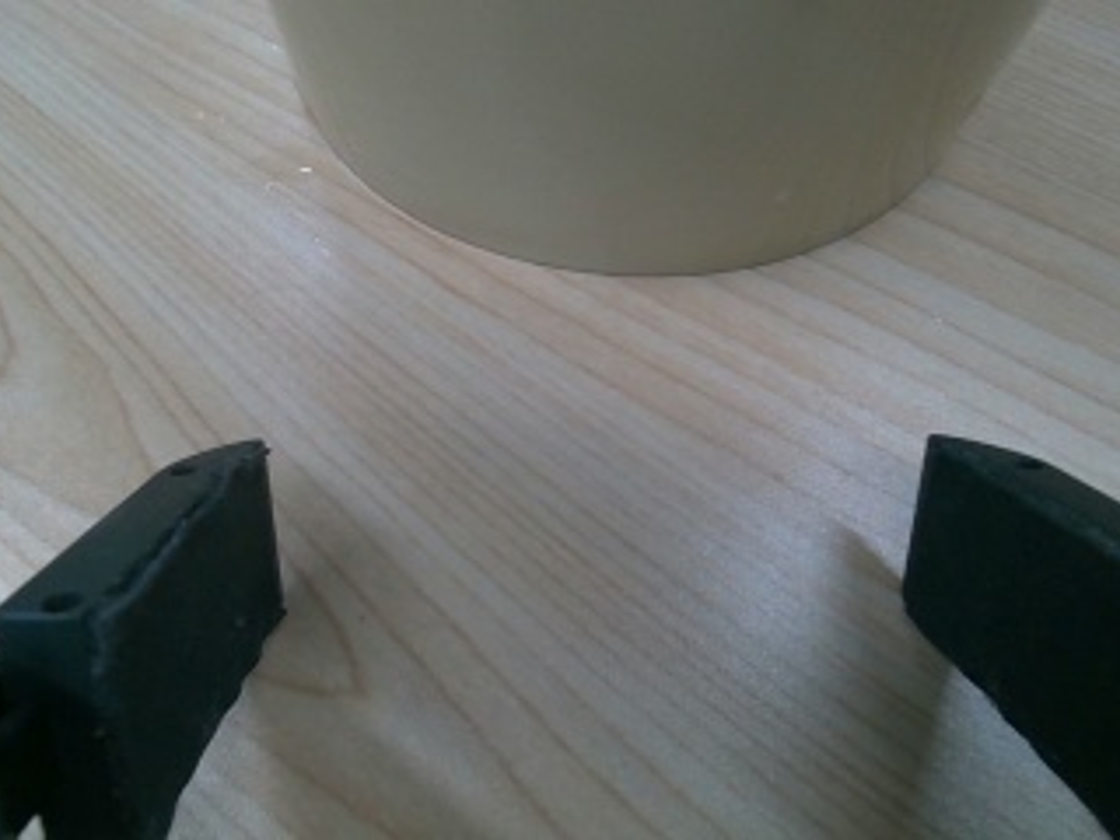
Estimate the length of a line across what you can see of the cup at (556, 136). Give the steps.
Real size ≈ 10.5 cm
Edge pixels: (323, 136), (953, 136)
Apparent size = 953 - 323 = 630 px
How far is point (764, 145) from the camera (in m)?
0.102
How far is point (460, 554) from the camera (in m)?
0.103
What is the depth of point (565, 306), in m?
0.123
